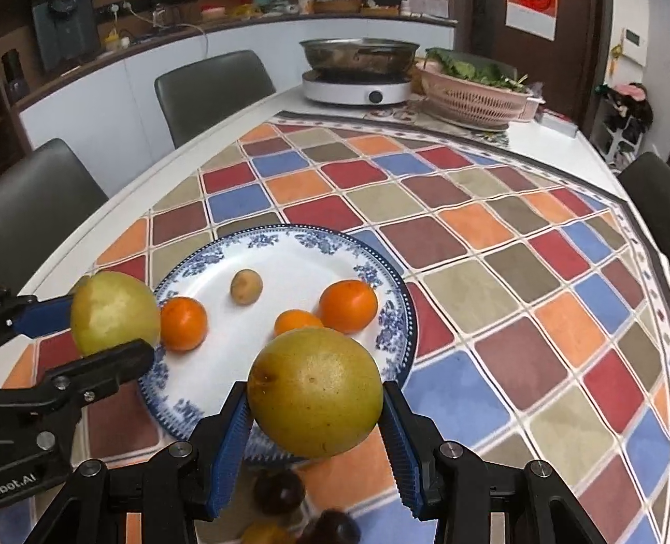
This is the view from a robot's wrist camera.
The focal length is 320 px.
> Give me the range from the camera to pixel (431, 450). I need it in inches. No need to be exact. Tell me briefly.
About 3 in.
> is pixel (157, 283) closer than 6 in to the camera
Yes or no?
No.
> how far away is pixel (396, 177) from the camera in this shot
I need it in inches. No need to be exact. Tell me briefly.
The depth is 16 in.
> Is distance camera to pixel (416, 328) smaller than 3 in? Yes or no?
No.
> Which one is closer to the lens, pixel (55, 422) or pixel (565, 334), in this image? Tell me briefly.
Pixel (55, 422) is closer.
